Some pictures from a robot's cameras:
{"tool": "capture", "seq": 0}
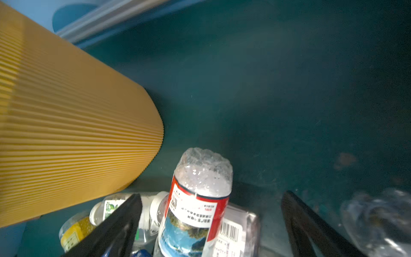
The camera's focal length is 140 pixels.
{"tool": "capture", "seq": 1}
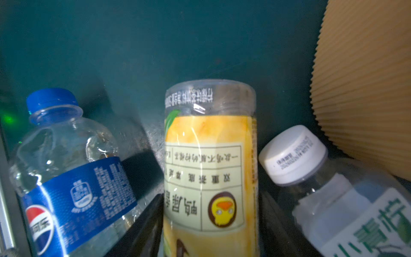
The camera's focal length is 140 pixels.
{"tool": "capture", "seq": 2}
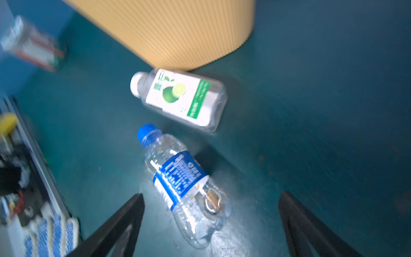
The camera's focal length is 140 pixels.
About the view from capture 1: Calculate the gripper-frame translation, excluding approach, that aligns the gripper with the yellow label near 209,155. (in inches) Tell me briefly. That's 0.1 inches to the right and 1.5 inches up.
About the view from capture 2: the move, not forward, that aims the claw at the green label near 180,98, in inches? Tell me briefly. Shift 1.4 inches to the left and 0.7 inches up.
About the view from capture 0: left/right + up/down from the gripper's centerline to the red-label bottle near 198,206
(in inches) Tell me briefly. Just 0.2 inches to the left and 1.3 inches down.
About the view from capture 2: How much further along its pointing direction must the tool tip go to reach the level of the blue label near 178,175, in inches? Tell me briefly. 2.2 inches.
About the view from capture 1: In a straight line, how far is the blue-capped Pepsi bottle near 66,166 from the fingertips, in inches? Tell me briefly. That's about 3.7 inches.
